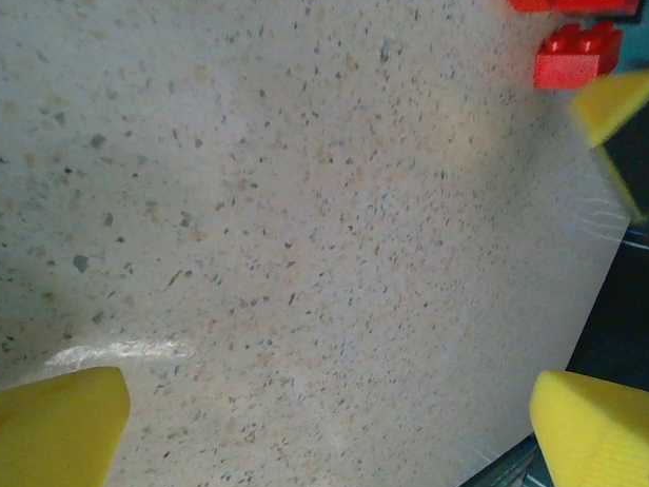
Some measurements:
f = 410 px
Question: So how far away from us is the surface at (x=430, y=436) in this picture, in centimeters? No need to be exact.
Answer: 31 cm

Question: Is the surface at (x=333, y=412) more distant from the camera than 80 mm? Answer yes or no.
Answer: yes

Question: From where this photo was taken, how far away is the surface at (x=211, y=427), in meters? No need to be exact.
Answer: 0.14 m

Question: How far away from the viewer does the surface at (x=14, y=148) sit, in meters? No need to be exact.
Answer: 0.08 m

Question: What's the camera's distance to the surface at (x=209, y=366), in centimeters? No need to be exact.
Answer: 13 cm

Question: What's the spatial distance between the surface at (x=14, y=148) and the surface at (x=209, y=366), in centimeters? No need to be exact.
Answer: 8 cm

